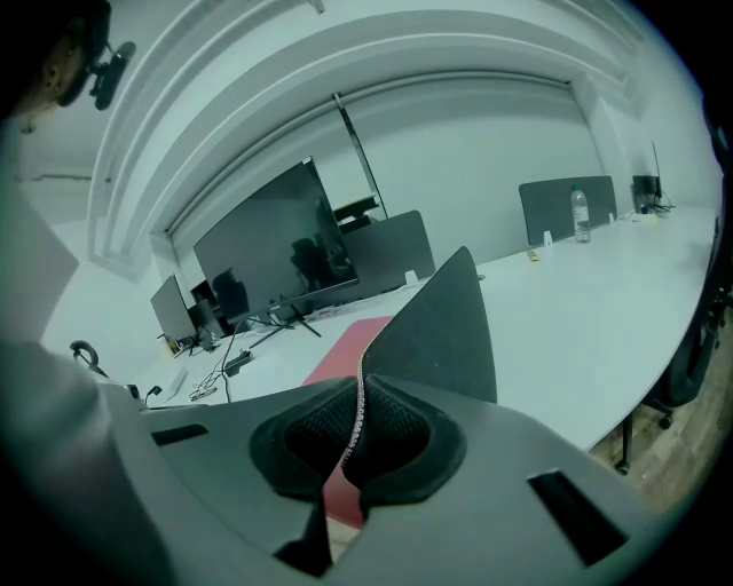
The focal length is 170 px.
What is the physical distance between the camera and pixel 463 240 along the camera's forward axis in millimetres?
783

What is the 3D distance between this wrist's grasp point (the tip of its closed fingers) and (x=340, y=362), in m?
0.248

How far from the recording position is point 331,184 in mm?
806

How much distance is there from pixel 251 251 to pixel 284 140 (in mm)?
784

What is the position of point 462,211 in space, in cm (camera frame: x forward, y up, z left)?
(74.4, 38.6, -48.7)

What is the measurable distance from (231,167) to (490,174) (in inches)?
59.35

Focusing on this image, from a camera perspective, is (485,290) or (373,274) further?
(373,274)

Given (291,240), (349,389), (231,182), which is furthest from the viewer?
(231,182)

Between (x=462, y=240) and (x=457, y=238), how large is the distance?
2.7 centimetres

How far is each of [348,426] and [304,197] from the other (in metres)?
0.480

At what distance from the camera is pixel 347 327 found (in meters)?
0.477

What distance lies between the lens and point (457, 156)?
0.669 meters

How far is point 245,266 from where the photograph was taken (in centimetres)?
51.4

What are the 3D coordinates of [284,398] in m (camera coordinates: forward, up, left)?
(0.070, -0.052, 0.037)

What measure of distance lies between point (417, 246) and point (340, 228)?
459 mm

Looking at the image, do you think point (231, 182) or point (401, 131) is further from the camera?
point (231, 182)

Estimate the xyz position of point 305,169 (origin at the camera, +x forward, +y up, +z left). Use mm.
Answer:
(385, 310, 151)

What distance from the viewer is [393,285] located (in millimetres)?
620

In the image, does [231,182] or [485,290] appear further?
[231,182]

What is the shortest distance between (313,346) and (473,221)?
0.896 m

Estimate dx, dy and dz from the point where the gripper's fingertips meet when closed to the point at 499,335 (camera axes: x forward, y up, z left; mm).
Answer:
(129, -24, -230)

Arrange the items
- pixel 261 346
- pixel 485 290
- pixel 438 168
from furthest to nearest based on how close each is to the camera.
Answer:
1. pixel 438 168
2. pixel 261 346
3. pixel 485 290

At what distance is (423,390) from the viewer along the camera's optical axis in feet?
0.262

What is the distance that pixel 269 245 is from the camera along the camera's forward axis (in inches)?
18.63

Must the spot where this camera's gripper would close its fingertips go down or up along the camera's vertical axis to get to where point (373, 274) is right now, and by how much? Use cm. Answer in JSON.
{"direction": "up", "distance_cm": 10.7}

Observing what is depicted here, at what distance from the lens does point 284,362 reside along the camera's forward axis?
399 millimetres

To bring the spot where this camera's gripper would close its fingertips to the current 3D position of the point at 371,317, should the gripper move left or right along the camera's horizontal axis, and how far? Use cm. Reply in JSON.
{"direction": "right", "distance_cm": 3.0}
